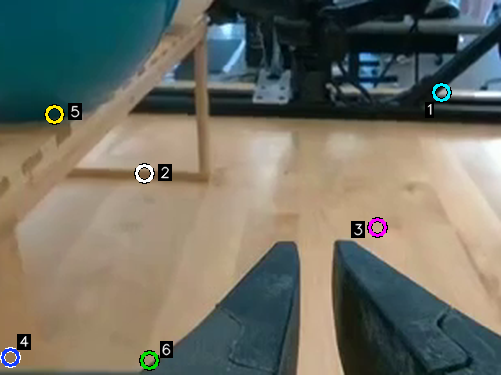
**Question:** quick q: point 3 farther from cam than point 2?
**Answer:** no

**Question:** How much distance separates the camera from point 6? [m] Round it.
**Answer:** ~0.33m

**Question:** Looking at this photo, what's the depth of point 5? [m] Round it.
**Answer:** ~0.22m

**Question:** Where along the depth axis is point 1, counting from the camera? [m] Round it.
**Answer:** ~0.80m

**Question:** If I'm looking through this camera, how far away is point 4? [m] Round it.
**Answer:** ~0.18m

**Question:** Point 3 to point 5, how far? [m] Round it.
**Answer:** ~0.33m

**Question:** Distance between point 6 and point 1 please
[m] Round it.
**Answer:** ~0.64m

